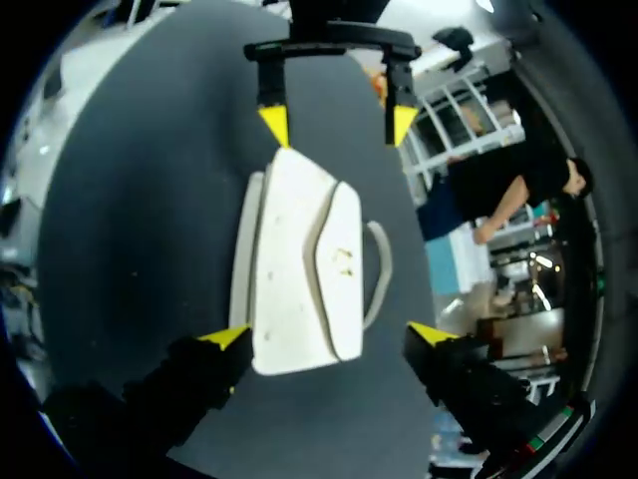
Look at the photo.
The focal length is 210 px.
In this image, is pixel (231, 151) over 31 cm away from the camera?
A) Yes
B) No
B)
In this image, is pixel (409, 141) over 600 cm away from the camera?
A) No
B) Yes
A)
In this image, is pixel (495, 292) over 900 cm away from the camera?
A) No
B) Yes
A)
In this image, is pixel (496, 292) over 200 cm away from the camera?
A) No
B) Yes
B)
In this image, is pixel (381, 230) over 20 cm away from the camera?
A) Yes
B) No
A)
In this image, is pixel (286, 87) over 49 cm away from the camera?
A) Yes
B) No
B)
